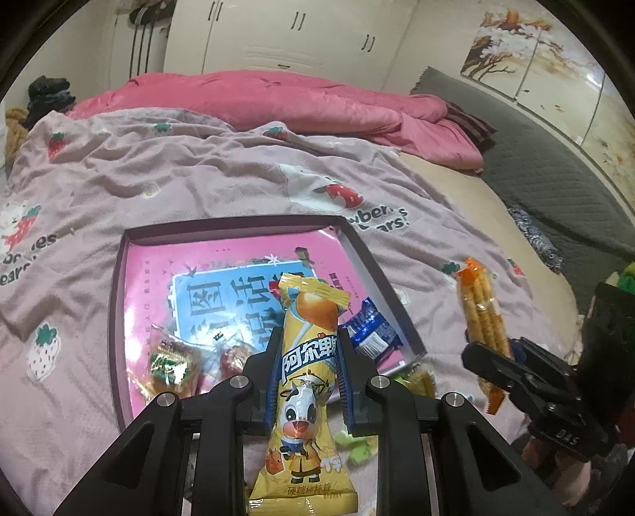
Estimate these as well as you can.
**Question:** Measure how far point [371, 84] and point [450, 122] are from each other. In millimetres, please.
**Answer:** 1615 millimetres

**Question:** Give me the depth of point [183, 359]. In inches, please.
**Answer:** 6.5 inches

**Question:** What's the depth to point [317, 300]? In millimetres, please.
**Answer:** 113 millimetres

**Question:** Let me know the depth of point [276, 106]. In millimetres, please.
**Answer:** 550 millimetres

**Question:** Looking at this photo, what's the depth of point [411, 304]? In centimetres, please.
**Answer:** 31.2 centimetres

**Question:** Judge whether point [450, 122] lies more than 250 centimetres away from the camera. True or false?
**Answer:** false

